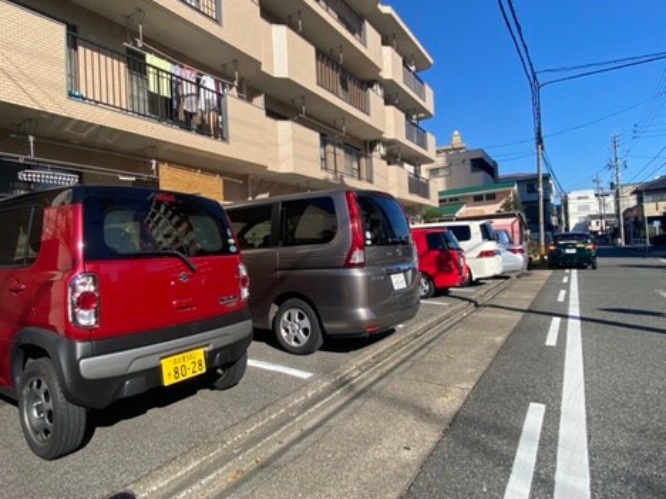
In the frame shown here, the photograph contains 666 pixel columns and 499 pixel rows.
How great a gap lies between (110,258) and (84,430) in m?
1.14

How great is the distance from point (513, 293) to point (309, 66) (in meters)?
8.68

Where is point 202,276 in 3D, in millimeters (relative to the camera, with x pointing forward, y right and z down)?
(3484, -986, 200)

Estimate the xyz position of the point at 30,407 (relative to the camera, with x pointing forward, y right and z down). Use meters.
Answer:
(3.09, -2.06, 1.07)

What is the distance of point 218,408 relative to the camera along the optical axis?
3.84 m

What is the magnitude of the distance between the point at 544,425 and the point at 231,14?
10.8 meters

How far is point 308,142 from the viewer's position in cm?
1394

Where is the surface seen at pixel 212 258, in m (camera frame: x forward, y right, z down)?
(3.64, -0.95, 0.06)

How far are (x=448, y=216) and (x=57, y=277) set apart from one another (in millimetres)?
31789

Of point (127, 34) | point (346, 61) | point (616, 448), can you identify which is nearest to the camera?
point (616, 448)

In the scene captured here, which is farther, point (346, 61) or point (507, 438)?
point (346, 61)

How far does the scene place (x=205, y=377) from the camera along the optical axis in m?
4.32

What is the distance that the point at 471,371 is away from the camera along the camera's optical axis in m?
4.97

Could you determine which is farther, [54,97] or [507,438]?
[54,97]

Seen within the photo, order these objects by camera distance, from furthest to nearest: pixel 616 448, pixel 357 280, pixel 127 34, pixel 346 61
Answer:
pixel 346 61 > pixel 127 34 > pixel 357 280 > pixel 616 448

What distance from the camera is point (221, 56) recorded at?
1135 centimetres

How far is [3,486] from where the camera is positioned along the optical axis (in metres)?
2.66

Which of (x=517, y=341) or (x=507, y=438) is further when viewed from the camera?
(x=517, y=341)

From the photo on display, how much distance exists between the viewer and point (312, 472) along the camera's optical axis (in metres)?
2.87

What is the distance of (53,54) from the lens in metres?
6.99

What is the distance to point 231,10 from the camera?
10913 mm

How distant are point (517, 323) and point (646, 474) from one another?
4.97 metres

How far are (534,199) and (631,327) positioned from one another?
61.8m
